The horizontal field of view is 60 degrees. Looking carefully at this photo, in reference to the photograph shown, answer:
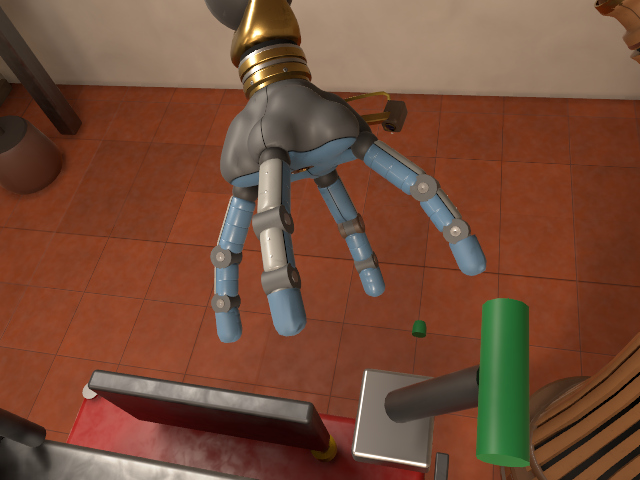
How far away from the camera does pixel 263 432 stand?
53.49 inches

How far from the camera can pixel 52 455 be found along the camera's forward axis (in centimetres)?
112.6

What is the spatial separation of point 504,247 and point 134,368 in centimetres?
183.8

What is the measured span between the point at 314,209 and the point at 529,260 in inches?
43.11

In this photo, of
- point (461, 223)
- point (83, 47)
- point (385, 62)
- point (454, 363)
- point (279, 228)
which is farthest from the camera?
point (83, 47)

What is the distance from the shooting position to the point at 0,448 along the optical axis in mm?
1150

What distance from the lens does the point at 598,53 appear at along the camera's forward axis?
2.818m

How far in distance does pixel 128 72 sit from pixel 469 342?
2.693 metres

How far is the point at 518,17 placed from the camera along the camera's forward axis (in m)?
2.732

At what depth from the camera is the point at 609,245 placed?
2.577 meters

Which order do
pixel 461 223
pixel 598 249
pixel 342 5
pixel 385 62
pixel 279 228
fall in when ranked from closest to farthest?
pixel 279 228 < pixel 461 223 < pixel 598 249 < pixel 342 5 < pixel 385 62

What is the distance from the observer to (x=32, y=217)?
125.33 inches

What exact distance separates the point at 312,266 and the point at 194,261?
2.042ft

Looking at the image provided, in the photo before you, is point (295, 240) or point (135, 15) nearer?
point (295, 240)

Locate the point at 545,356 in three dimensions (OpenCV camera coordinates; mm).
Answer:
(955, 493, 2346)

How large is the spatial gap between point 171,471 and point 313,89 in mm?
889

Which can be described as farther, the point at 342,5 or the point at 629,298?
the point at 342,5

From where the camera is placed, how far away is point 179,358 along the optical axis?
2581 millimetres

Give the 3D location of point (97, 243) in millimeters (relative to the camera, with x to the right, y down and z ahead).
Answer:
(-1211, 19, 3014)

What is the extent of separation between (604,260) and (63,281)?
268.2 cm

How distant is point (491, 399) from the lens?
60.7cm

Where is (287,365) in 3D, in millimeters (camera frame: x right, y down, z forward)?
(-146, 564, 2488)

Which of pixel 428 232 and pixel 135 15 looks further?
pixel 135 15
